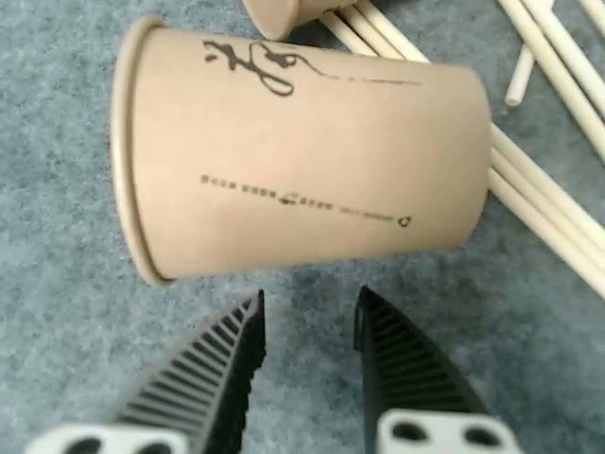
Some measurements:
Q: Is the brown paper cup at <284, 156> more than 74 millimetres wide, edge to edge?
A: Nope.
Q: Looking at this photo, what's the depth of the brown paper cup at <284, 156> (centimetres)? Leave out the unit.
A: 9.1
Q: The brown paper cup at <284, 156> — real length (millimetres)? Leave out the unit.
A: 83
